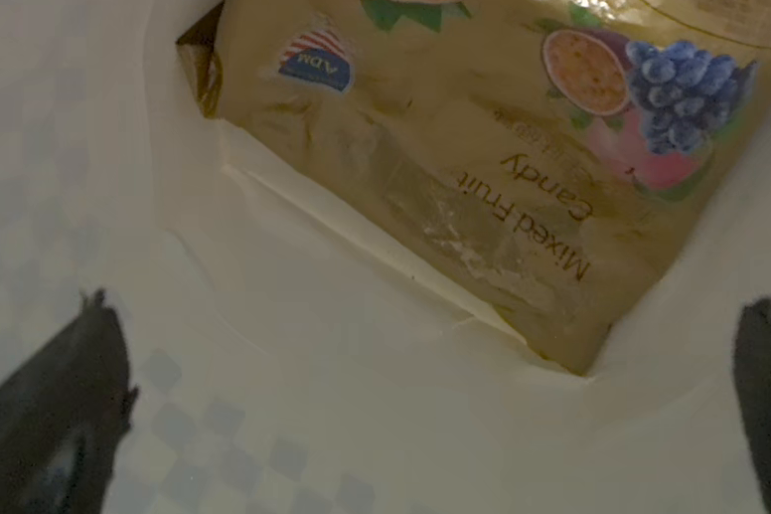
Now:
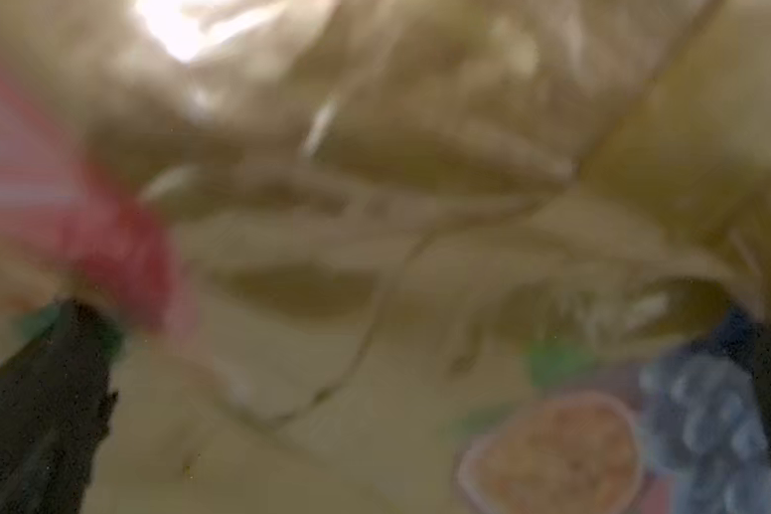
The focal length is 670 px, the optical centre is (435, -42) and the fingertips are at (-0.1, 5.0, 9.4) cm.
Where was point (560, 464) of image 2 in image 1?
[589, 75]
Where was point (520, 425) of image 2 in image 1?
[568, 40]
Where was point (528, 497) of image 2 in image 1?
[572, 81]
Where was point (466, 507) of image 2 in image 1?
[545, 78]
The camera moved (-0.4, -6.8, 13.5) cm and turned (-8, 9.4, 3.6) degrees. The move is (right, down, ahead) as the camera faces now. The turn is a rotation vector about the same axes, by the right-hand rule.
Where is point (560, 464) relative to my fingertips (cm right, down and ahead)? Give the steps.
Match in image 1: (589, 75)
Lens distortion: small
Corrected for the turn = (589, 75) rotated by (8, -9.4, -3.6) degrees = (479, -28)
Disparity in y = -28 - 464 = -492 px
Pixels from centre = -28 - (-42) = 14 px
Depth = (focal length * move down - pixels from centre * move ahead) / disparity = (670 * (-6.8) - 14 * 13.5) / (-492) = (-4556 - 189) / (-492) = -4745 / (-492) = 9.6 cm
Right of the camera ≈ 1.8 cm
Down from the camera ≈ 6.8 cm
From the fingertips = (right, down, depth) - fingertips = (1.8, 6.8, 9.6) - (-0.1, 5.0, 9.4) = (1.9, 1.8, 0.2) cm
Between the fingers? maybe
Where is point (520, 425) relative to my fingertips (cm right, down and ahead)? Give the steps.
Match in image 1: (568, 40)
Lens distortion: small
Corrected for the turn = (568, 40) rotated by (8, -9.4, -3.6) degrees = (458, -60)
Disparity in y = -60 - 425 = -485 px
Pixels from centre = -60 - (-42) = -18 px
Depth = (focal length * move down - pixels from centre * move ahead) / disparity = (670 * (-6.8) - (-18) * 13.5) / (-485) = (-4556 - (-243)) / (-485) = -4313 / (-485) = 8.9 cm
Right of the camera ≈ 1.1 cm
Down from the camera ≈ 5.8 cm
From the fingertips = (right, down, depth) - fingertips = (1.1, 5.8, 8.9) - (-0.1, 5.0, 9.4) = (1.2, 0.8, -0.5) cm
Between the fingers? yes
